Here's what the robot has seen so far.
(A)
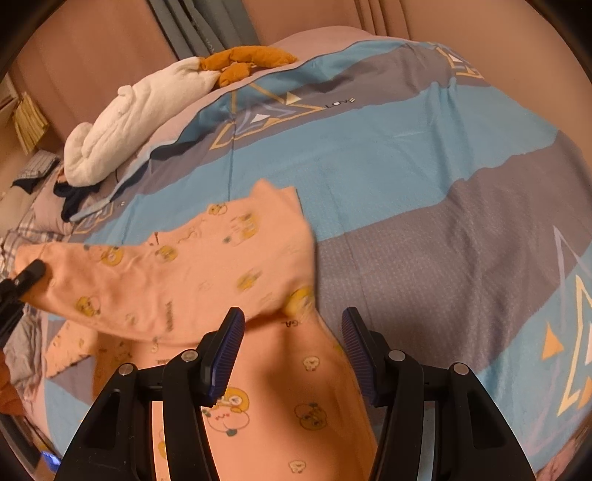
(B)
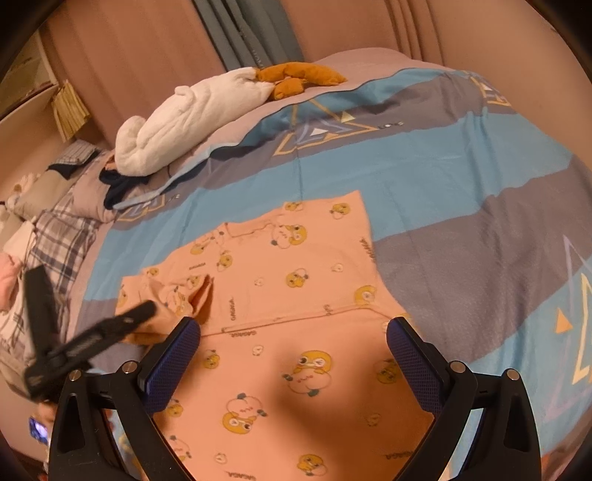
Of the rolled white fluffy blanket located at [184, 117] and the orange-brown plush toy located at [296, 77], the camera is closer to the rolled white fluffy blanket.
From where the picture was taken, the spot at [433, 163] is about 300 millimeters away.
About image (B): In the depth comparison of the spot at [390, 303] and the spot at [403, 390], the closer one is the spot at [403, 390].
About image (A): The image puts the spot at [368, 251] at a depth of 191 millimeters.
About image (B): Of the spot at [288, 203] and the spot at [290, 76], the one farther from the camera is the spot at [290, 76].
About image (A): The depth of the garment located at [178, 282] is 234 millimeters.
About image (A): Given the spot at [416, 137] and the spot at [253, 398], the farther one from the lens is the spot at [416, 137].
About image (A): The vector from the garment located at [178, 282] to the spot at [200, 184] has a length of 187 millimeters.
